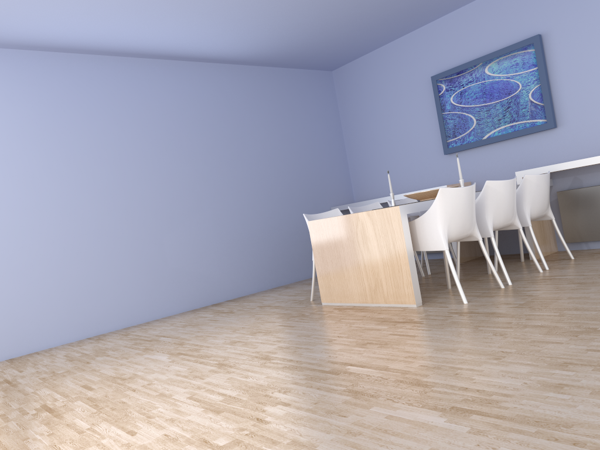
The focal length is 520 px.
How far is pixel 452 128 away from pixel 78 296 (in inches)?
167

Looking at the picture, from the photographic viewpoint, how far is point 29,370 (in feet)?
12.4

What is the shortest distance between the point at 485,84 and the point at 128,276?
13.6ft

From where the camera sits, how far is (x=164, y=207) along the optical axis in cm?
542

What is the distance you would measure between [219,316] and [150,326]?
26.9 inches

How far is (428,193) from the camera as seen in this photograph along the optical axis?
14.7 ft

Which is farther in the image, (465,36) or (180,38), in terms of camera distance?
(465,36)

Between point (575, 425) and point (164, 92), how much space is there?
199 inches

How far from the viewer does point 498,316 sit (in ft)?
9.77

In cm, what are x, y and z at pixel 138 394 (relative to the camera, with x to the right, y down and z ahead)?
(-83, 87, 266)

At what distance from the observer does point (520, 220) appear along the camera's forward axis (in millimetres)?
4354

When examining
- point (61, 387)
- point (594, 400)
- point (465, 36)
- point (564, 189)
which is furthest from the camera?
point (465, 36)

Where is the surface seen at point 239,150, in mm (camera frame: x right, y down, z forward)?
(-710, -875, 6085)

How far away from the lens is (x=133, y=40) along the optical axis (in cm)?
495

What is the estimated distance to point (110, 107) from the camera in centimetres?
517

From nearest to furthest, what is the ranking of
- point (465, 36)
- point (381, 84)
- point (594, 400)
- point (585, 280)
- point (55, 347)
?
point (594, 400) → point (585, 280) → point (55, 347) → point (465, 36) → point (381, 84)

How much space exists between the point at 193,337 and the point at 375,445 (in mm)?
2561

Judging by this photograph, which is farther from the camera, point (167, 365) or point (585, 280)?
point (585, 280)

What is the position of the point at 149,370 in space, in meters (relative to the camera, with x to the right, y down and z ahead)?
(-0.91, 0.88, 3.14)

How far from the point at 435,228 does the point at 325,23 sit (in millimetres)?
2834

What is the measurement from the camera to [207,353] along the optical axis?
3.33 meters

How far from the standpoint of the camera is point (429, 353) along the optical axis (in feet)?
8.19

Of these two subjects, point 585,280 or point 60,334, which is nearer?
point 585,280
